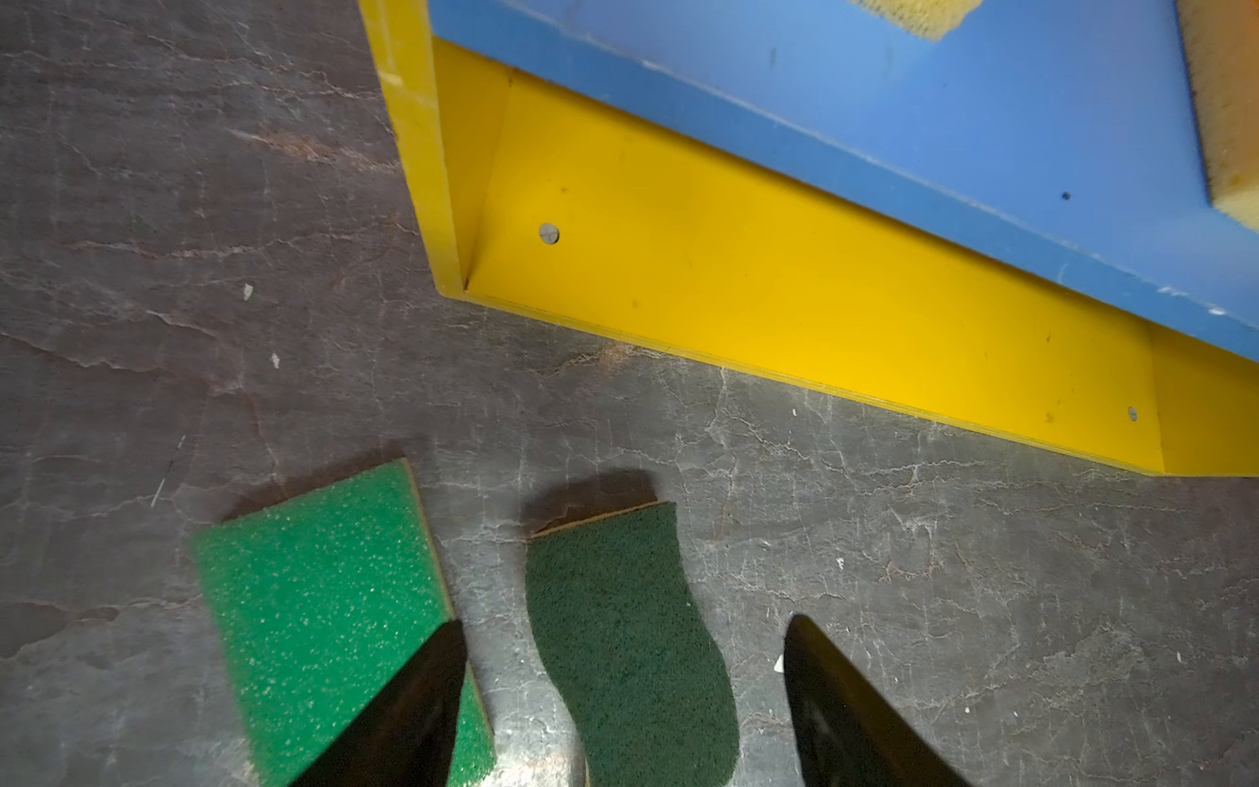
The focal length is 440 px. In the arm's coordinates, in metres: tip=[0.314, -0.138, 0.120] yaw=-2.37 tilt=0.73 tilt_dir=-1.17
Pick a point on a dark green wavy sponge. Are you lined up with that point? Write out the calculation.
Dark green wavy sponge: at (627, 627)
Going straight down, the gripper lands at: (557, 569)
Gap right in the picture ≈ 0.029 m
Gap up in the picture ≈ -0.023 m
Picture right, in the arm's axes = (cos(yaw), sin(yaw)) = (cos(-2.37), sin(-2.37)) = (-0.717, -0.697)
Picture up, in the arm's axes = (-sin(yaw), cos(yaw)) = (0.697, -0.717)
Move = gap right × picture right + gap up × picture up = 0.029 × (-0.717, -0.697) + (-0.023) × (0.697, -0.717) = (-0.037, -0.004) m
Goal = tip + move = (0.314, -0.138) + (-0.037, -0.004) = (0.277, -0.142) m
Length of the move = √((-0.037)² + (-0.004)²) = 0.037 m
Lined up (within 0.02 m)? 0.037 ≥ 0.02, so no
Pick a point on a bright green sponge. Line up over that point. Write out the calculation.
Bright green sponge: at (319, 585)
Going straight down, the gripper lands at: (557, 569)
Gap right in the picture ≈ -0.083 m
Gap up in the picture ≈ -0.001 m
Picture right, in the arm's axes = (cos(yaw), sin(yaw)) = (cos(-2.37), sin(-2.37)) = (-0.717, -0.697)
Picture up, in the arm's axes = (-sin(yaw), cos(yaw)) = (0.697, -0.717)
Move = gap right × picture right + gap up × picture up = -0.083 × (-0.717, -0.697) + (-0.001) × (0.697, -0.717) = (0.059, 0.059) m
Goal = tip + move = (0.314, -0.138) + (0.059, 0.059) = (0.373, -0.079) m
Length of the move = √(0.059² + 0.059²) = 0.083 m
Lined up to begin with (within 0.02 m)? 0.083 ≥ 0.02, so no
